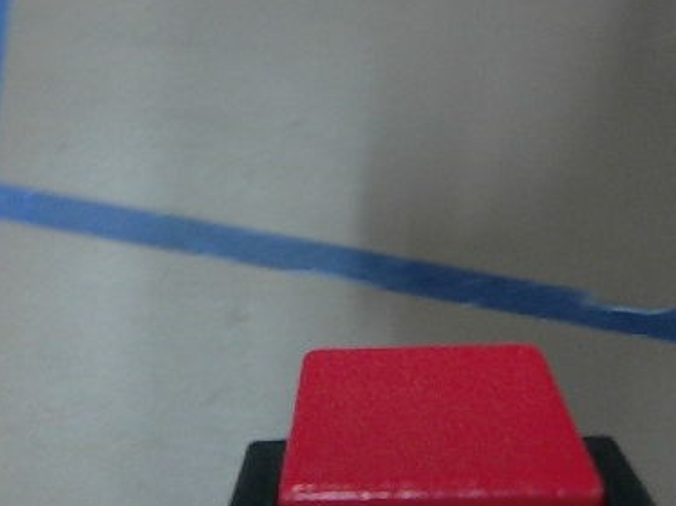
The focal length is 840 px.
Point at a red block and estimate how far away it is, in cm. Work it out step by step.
Location: (440, 492)
Endpoints: (282, 479), (599, 479)
Span in the image = 599 − 282 = 317 px
Real span ≈ 4.8 cm
Distance = focal length × real span ÷ span in the image = 840 × 4.8 ÷ 317 = 12.7 cm
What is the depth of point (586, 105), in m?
0.220
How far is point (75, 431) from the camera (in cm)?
24.9
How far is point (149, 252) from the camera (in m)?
0.237
